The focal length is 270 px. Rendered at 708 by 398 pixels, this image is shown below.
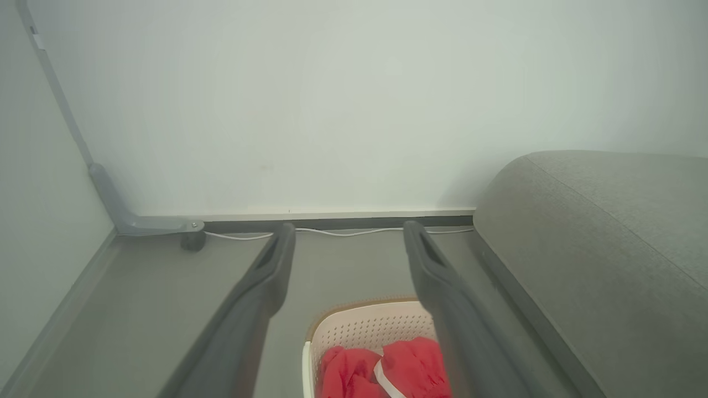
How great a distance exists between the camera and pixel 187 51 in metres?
0.514

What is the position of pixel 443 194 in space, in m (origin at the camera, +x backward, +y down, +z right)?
(-0.860, -0.050, 0.277)

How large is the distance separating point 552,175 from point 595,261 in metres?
0.199

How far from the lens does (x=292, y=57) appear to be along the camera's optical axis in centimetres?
55.3

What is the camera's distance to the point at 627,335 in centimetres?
38.6

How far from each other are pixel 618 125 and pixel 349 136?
82.6 cm

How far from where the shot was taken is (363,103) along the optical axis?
636mm

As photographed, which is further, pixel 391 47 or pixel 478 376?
pixel 391 47

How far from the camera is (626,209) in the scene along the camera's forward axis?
0.438 m

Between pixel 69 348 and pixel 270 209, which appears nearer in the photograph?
pixel 69 348

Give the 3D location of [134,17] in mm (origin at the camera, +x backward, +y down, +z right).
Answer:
(-464, -351, -403)

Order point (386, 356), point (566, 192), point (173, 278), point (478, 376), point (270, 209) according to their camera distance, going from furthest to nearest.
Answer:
point (270, 209) → point (173, 278) → point (566, 192) → point (386, 356) → point (478, 376)

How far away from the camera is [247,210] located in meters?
0.772

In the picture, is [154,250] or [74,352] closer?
[74,352]

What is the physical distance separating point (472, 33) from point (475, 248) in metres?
0.589

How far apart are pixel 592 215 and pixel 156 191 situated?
962mm

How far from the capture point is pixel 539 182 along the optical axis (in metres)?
0.573

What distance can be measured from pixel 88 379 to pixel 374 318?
538 millimetres

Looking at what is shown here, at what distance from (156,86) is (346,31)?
0.405m

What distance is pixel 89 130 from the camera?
0.562 m

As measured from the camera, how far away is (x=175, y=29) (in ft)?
1.599

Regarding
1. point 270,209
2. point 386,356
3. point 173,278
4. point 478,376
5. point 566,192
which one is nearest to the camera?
point 478,376

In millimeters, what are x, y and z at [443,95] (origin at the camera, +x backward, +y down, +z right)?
(-655, -281, 212)
